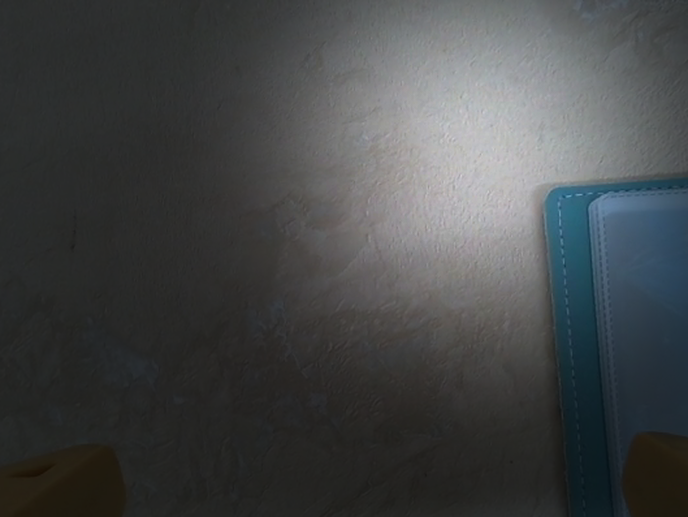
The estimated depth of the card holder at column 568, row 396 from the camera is 14.3 cm.
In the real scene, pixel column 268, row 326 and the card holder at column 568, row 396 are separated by 9.5 cm, point to point.
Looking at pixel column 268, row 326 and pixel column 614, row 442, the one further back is pixel column 268, row 326.
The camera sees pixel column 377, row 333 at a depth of 16.0 cm.
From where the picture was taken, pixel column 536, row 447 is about 14.5 cm away.
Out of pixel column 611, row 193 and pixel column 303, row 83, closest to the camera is pixel column 611, row 193.
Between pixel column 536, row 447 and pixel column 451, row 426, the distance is 2.5 cm.
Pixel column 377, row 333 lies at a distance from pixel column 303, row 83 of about 9.1 cm.
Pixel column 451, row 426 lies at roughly 15.0 cm from the camera.
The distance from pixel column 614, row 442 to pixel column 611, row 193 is 7.1 cm.
